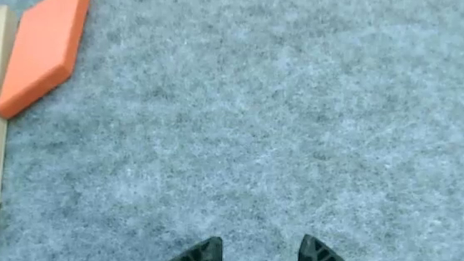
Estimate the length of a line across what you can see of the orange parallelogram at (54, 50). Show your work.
Physical size ≈ 2.7 cm
Opposite edges: (15, 39), (76, 56)
Size in pixels = √((76 - 15)² + (56 - 39)²) = 63 px
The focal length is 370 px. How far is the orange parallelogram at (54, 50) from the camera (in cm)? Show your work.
Distance from the camera = focal length × physical size / size in pixels = 370 × 2.7 / 63 = 15.9 cm
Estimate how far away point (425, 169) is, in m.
0.151
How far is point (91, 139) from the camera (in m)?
0.161
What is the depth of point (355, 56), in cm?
16.6
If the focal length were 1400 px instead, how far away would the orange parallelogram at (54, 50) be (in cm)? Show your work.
Distance from the camera = focal length × physical size / size in pixels = 1400 × 2.7 / 63 = 60.0 cm
